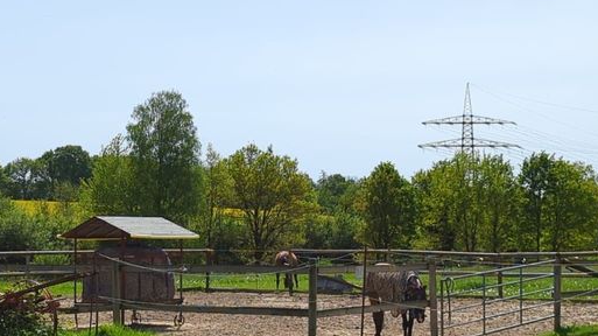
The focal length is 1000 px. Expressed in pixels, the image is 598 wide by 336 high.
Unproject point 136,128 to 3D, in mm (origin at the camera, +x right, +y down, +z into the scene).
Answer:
(-12162, -2929, 75070)

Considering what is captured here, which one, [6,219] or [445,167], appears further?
[445,167]

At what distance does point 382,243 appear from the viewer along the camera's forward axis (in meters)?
70.9

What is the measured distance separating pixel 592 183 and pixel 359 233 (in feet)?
63.0

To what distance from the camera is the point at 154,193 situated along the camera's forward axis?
238 ft

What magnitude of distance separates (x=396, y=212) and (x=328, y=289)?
39.0 metres

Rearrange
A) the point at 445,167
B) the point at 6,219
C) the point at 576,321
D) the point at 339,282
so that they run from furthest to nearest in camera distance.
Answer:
the point at 445,167
the point at 6,219
the point at 339,282
the point at 576,321

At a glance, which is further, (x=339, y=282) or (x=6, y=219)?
(x=6, y=219)

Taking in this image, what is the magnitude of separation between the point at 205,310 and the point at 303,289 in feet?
54.5

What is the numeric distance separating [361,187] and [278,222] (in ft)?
22.9

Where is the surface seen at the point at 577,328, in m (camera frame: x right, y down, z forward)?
(5.68, 3.27, 20.44)

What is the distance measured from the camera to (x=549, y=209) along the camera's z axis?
67.0 m

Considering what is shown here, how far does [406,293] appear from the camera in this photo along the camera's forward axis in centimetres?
1859

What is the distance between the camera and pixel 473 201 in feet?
214

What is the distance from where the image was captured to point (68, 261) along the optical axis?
3666 centimetres

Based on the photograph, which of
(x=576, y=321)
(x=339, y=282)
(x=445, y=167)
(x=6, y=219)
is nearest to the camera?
(x=576, y=321)

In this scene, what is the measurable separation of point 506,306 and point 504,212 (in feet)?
136

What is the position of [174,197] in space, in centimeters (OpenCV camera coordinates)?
(-911, 217, 7309)

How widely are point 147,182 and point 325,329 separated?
52.8 metres

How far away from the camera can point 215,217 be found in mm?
77983

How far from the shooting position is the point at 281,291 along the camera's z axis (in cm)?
3285

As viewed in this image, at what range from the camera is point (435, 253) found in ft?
94.5
